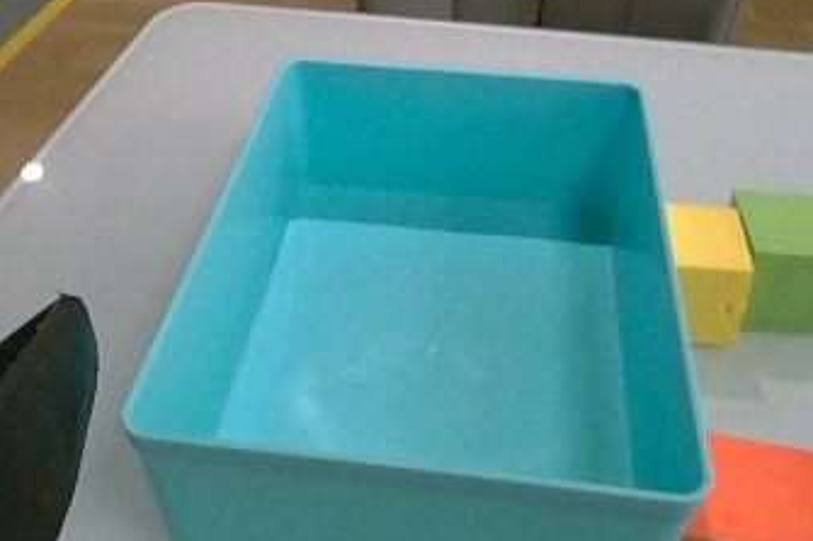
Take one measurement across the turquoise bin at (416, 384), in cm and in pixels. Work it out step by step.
True span ≈ 23.4 cm
Opposite edges: (176, 294), (689, 362)
Apparent span = √((689 − 176)² + (362 − 294)²) = 517 px
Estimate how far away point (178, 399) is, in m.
0.441
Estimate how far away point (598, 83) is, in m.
0.621
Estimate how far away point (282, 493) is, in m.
0.395
